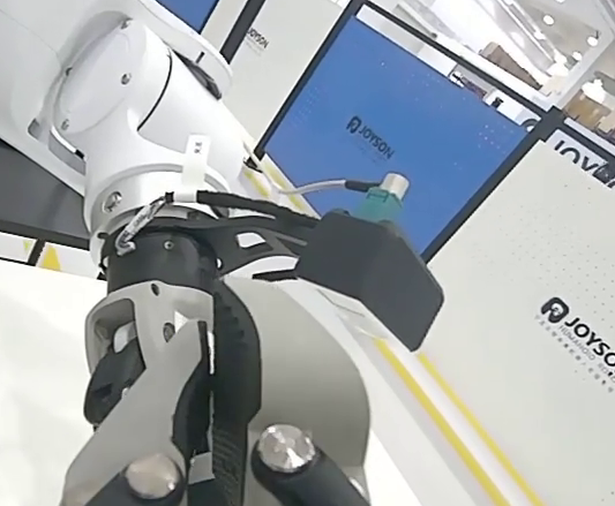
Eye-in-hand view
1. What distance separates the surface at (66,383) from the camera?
I'd say 0.445 m.
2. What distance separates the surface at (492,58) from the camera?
I'd say 5.369 m.
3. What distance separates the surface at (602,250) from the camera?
I'd say 1.654 m.
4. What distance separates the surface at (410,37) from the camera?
I'd say 1.991 m.
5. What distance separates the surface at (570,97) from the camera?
I'd say 5.598 m.
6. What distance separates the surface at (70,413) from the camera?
I'd say 0.427 m.
